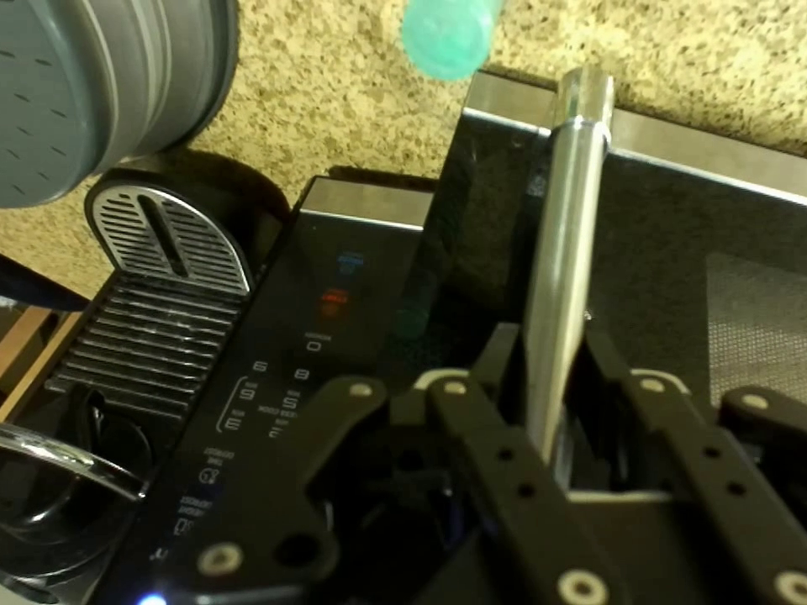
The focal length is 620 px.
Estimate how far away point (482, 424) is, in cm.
10.9
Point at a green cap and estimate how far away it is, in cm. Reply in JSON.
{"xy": [448, 35], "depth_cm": 15.3}
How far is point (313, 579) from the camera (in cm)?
8.4
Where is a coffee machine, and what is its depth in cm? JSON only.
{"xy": [145, 335], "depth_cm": 36.2}
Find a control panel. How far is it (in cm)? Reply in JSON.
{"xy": [312, 335], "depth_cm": 26.6}
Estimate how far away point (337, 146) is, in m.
0.340
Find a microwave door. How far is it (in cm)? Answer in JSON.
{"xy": [648, 201], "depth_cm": 21.4}
